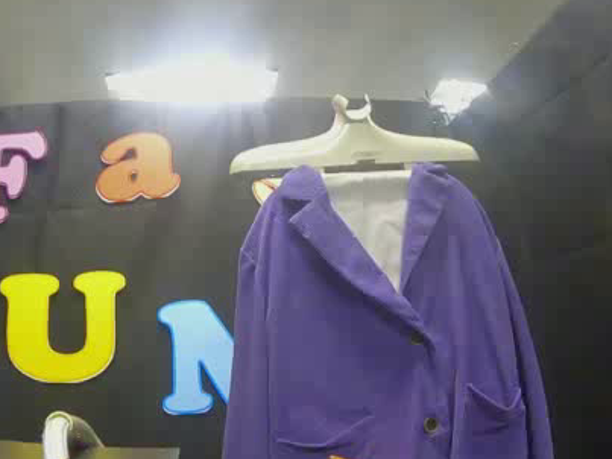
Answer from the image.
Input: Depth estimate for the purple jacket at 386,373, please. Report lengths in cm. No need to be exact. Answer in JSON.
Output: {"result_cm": 59}
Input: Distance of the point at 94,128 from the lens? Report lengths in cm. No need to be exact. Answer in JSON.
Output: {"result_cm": 130}
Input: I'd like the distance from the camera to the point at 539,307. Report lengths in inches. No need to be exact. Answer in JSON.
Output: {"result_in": 43}
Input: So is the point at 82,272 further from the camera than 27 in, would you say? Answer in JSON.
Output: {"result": true}
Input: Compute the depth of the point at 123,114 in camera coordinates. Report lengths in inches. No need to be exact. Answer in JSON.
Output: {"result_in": 53}
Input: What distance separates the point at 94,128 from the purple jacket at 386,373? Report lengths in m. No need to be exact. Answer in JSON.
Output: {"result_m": 1.13}
